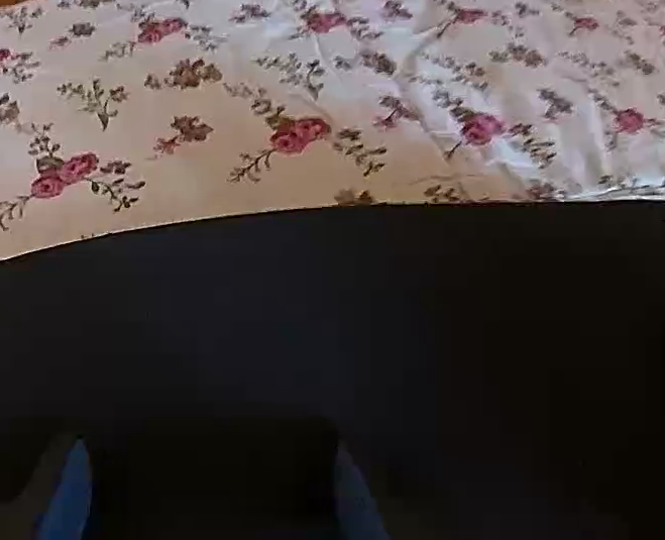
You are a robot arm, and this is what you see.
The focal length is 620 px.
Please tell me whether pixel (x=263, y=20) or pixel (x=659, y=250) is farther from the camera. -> Pixel (x=263, y=20).
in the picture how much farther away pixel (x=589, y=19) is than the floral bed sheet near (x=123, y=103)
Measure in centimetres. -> Roughly 12.8 cm.
